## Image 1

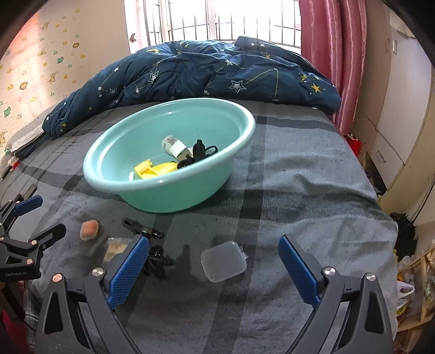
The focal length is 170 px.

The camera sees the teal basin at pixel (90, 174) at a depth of 16.3 cm.
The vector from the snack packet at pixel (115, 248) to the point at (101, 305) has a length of 16.4 cm.
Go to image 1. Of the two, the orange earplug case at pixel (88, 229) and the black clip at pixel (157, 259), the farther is the orange earplug case.
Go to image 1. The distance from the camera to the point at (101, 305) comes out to 4.3 cm.
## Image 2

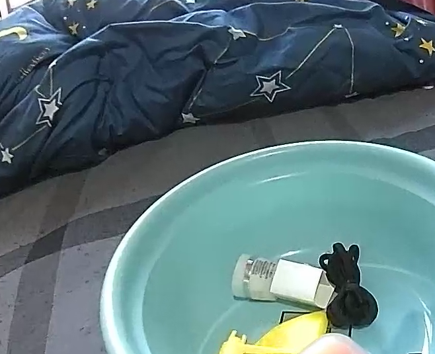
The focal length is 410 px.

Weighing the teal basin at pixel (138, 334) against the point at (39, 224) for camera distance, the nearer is the teal basin at pixel (138, 334).
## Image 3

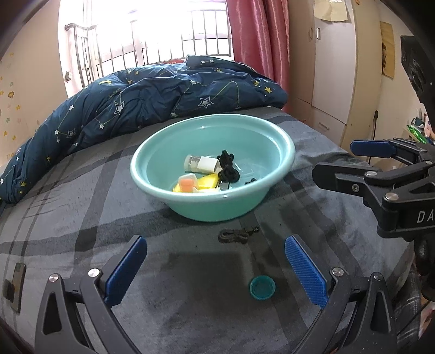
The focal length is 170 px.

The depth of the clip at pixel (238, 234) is 21.9 cm.
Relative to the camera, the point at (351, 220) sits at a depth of 21.2 cm.
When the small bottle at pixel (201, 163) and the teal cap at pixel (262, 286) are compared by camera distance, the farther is the small bottle.
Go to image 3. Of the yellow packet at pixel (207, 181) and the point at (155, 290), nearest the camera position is the point at (155, 290).
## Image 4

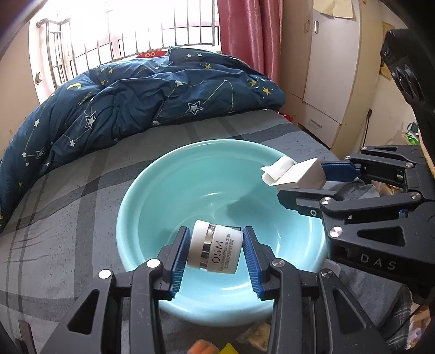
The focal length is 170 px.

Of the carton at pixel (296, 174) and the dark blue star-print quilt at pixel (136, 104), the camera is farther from the dark blue star-print quilt.
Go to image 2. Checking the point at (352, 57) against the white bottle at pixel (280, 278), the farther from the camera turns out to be the point at (352, 57).
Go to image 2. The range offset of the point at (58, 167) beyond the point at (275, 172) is 26.6 cm.
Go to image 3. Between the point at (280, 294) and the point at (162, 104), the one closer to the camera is the point at (280, 294).
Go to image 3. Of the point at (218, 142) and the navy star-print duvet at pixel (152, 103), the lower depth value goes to the point at (218, 142).
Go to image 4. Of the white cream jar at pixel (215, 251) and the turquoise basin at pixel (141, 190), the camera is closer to the white cream jar.
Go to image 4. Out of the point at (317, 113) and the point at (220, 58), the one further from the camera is the point at (317, 113).
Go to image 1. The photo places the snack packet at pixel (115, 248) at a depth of 18.1 cm.
